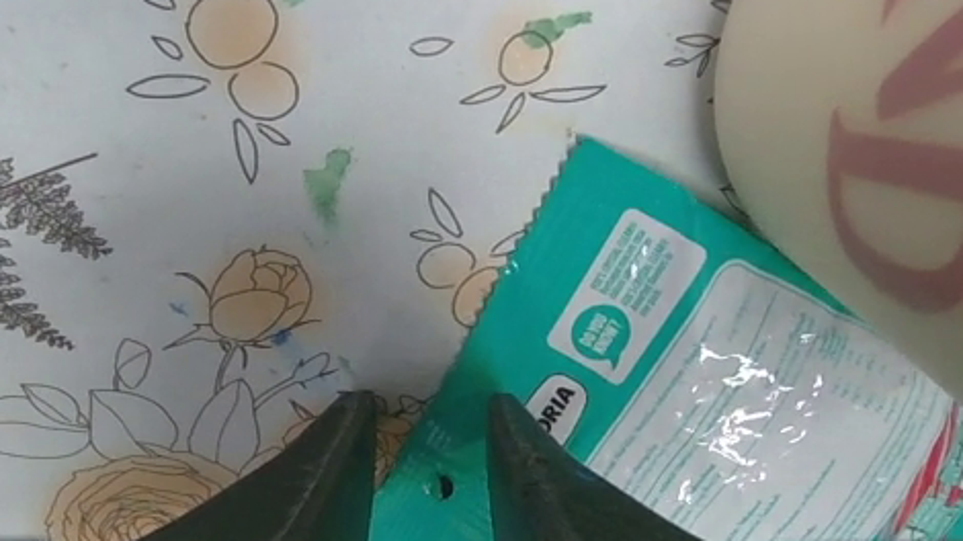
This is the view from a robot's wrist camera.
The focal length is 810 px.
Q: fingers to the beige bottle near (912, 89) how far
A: Roughly 9 cm.
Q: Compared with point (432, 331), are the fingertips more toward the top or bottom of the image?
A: Bottom.
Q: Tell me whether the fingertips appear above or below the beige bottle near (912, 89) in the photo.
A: Below.
